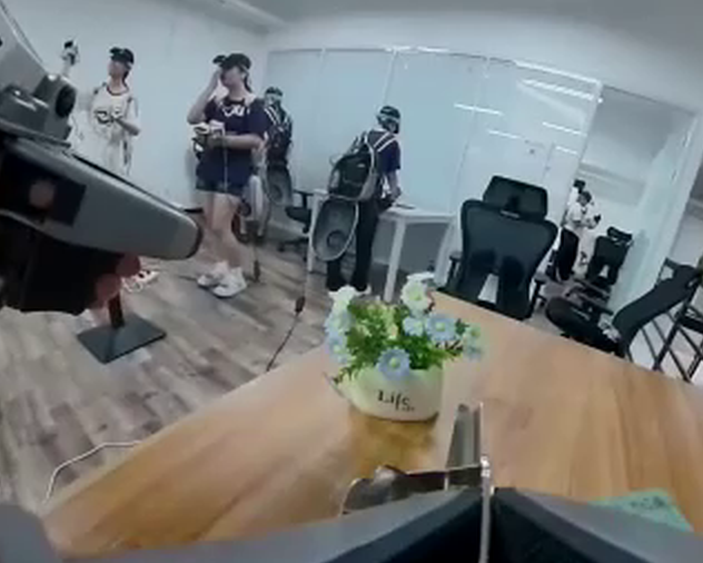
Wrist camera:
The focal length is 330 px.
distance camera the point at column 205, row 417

Somewhere near 41.4 cm.

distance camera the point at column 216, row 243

Somewhere near 275.4 cm.

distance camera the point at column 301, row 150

Somewhere near 435.9 cm.

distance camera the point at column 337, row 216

Somewhere near 269.5 cm.

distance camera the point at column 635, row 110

Somewhere near 220.4 cm.

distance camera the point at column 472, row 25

Somewhere near 289.0 cm.

